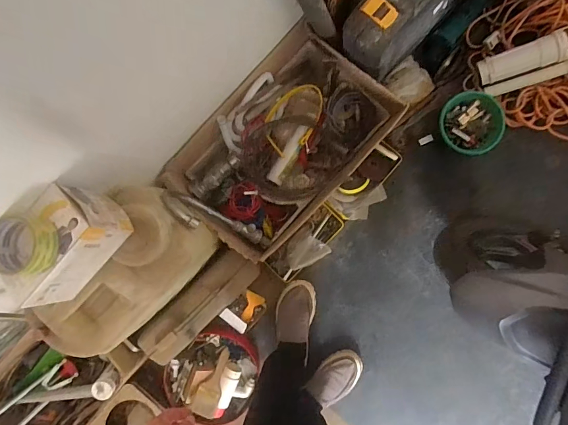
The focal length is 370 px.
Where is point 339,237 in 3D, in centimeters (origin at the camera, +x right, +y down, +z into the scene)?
(16.5, 7.5, 109.9)

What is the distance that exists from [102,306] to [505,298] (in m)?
0.79

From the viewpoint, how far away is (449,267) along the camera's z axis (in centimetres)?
84.9

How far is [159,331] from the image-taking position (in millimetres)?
937

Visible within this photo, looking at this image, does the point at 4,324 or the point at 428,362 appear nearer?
the point at 4,324

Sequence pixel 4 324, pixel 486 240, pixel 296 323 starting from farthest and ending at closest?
1. pixel 296 323
2. pixel 486 240
3. pixel 4 324

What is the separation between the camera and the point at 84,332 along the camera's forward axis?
2.304 ft

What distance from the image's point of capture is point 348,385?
104.5 cm

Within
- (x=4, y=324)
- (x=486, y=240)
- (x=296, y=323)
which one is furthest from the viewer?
(x=296, y=323)

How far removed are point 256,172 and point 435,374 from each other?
783 millimetres

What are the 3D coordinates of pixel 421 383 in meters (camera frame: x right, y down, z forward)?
(0.402, 0.500, 1.084)

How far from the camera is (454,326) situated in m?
1.07

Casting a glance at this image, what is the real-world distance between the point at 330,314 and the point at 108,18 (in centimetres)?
90.5

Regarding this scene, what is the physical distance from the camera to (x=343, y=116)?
1009 mm

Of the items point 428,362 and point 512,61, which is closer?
point 512,61

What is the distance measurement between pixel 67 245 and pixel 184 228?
0.685ft

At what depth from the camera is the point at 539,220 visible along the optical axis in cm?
109.1

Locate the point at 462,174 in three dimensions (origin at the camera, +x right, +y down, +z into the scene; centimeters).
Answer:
(54.6, -11.8, 113.5)

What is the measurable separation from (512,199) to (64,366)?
4.501ft

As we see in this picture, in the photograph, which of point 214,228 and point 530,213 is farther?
point 530,213

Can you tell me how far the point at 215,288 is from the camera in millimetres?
931

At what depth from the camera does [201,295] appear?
939 millimetres

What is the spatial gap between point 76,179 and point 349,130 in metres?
0.67
